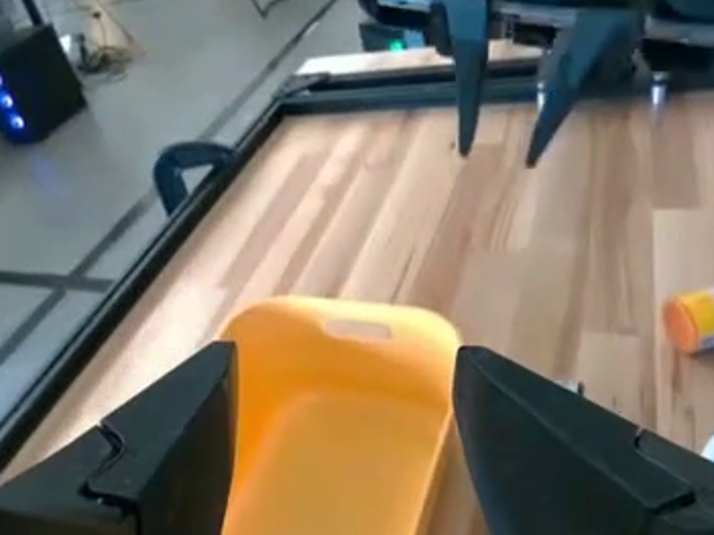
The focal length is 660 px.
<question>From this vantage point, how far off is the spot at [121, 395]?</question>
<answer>48.5 cm</answer>
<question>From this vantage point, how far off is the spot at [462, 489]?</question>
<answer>37.3 cm</answer>
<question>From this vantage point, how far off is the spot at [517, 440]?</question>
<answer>8.6 cm</answer>
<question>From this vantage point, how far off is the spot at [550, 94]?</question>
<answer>32.8 cm</answer>
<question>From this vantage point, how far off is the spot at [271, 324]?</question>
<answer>40.8 cm</answer>
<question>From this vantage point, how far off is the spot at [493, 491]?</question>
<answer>9.3 cm</answer>
